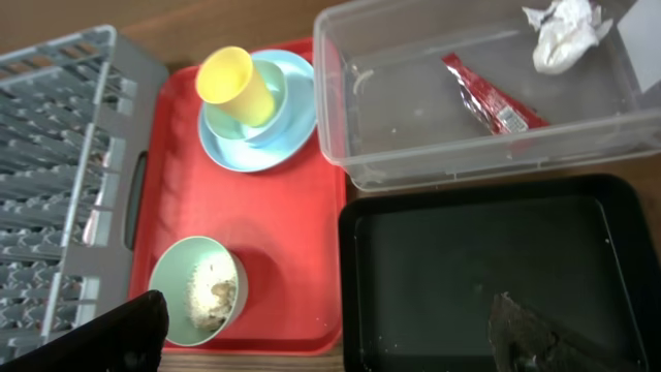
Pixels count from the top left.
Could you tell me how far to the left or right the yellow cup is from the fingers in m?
0.117m to the left
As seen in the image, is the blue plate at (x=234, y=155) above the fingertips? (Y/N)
Y
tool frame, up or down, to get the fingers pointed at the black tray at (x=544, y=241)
down
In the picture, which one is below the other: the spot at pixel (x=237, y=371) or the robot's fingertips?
the spot at pixel (x=237, y=371)
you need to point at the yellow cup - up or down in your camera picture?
up
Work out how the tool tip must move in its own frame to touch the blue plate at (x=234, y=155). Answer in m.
0.129m to the left; 0.083m down; 0.363m forward
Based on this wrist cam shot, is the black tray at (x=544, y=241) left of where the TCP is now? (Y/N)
N
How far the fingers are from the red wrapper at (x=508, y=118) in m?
0.346m
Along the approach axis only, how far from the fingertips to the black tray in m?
0.206m
